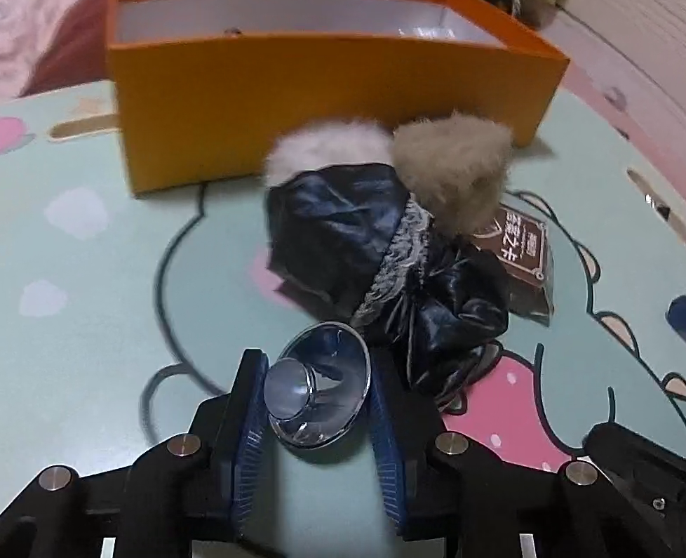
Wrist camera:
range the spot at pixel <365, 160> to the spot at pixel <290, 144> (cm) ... 3
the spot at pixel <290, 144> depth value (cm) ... 16
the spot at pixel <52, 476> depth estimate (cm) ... 6
